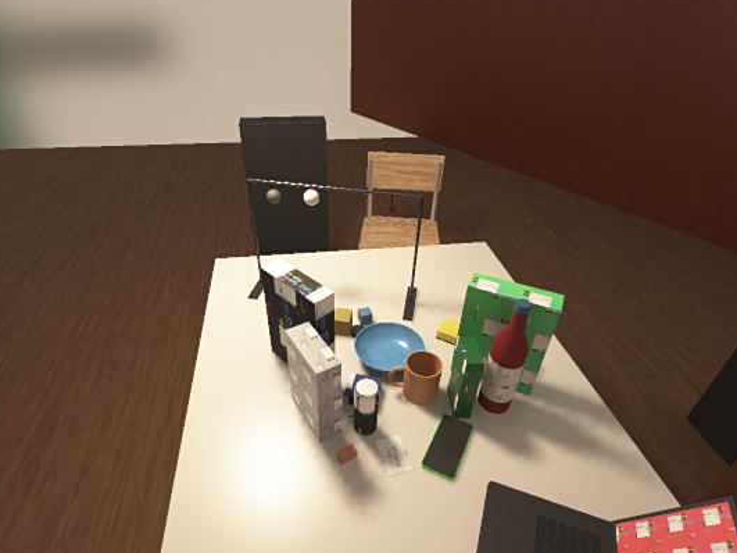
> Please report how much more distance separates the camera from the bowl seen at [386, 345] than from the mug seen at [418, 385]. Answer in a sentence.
The depth gap between the mug seen at [418, 385] and the farther bowl seen at [386, 345] is 19.7 centimetres.
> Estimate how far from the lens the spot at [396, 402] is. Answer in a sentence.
Along the camera's viewing axis, the spot at [396, 402] is 106.2 centimetres out.
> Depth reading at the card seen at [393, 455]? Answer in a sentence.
The card seen at [393, 455] has a depth from the camera of 94.3 centimetres.
